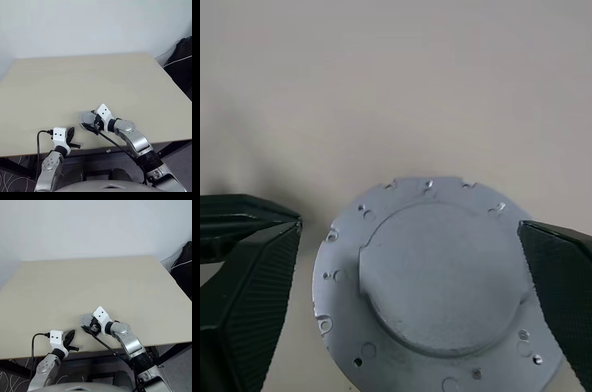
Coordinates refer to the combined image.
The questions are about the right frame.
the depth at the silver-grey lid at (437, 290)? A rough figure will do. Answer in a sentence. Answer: The silver-grey lid at (437, 290) has a depth from the camera of 109 millimetres.
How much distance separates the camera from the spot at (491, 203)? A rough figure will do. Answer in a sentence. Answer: From the viewpoint of this photo, the spot at (491, 203) is 127 millimetres away.
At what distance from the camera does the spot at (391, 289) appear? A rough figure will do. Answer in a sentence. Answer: The camera's distance to the spot at (391, 289) comes out to 110 millimetres.
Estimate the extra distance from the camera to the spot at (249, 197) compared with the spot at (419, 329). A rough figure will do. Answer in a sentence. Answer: How much farther the spot at (249, 197) is than the spot at (419, 329) from the camera: 49 millimetres.
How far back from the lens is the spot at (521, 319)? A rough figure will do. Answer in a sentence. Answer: Seen from the camera, the spot at (521, 319) lies at a depth of 106 millimetres.
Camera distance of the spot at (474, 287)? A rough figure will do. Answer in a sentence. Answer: The depth of the spot at (474, 287) is 110 millimetres.
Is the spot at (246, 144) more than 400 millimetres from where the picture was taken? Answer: No
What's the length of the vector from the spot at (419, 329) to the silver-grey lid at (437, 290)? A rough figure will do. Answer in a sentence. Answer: The distance separating the spot at (419, 329) and the silver-grey lid at (437, 290) is roughly 14 millimetres.
